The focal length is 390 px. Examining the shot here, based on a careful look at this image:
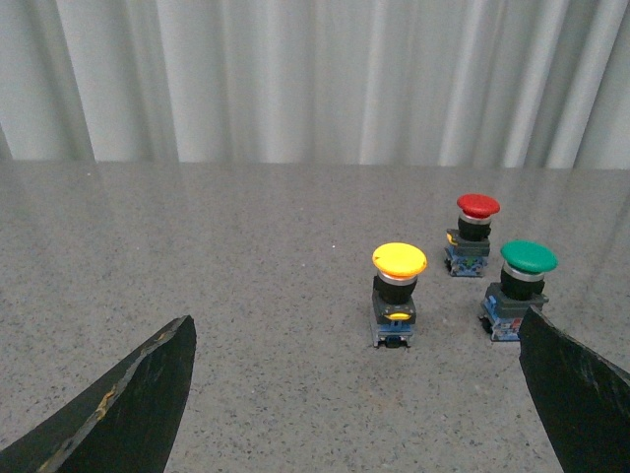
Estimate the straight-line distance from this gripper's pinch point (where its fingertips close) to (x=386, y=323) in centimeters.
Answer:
19.7

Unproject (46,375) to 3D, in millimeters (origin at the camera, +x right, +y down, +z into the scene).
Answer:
(-190, 94, 275)

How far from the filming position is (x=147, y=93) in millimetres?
663

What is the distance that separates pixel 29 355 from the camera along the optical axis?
0.957 ft

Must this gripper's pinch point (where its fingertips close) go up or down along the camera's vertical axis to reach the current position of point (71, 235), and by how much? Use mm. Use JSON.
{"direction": "up", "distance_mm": 30}

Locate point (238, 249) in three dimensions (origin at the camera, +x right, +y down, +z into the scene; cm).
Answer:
(-8.3, 0.8, 43.0)

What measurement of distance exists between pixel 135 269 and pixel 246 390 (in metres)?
0.20

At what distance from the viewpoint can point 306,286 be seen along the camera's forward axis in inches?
14.68

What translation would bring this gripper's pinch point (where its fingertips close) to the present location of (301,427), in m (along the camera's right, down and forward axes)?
(-0.017, 0.093, 0.141)

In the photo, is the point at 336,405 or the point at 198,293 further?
the point at 198,293

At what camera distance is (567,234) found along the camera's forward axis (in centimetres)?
47.2

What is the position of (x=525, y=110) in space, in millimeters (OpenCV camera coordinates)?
(347, -216, 642)

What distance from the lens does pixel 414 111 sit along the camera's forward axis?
65.8 centimetres

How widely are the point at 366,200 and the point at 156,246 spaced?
28.2 centimetres

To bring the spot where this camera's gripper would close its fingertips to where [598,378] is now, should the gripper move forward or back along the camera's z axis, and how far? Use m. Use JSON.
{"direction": "back", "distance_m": 0.027}

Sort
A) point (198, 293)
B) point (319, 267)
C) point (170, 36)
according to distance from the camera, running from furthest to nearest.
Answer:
point (170, 36), point (319, 267), point (198, 293)

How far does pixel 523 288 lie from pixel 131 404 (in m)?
0.28

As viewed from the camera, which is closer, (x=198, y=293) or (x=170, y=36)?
(x=198, y=293)

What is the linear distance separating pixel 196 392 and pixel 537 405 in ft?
0.74

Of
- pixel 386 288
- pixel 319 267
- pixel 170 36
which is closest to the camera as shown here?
pixel 386 288

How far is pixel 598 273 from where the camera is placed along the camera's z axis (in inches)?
15.67

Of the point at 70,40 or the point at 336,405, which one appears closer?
the point at 336,405

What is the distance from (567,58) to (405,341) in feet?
1.93

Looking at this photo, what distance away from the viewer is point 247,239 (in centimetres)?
45.0

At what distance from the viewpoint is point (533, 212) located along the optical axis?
1.723 ft

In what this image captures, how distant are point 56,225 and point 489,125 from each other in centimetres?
67.2

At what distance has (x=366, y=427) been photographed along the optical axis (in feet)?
0.80
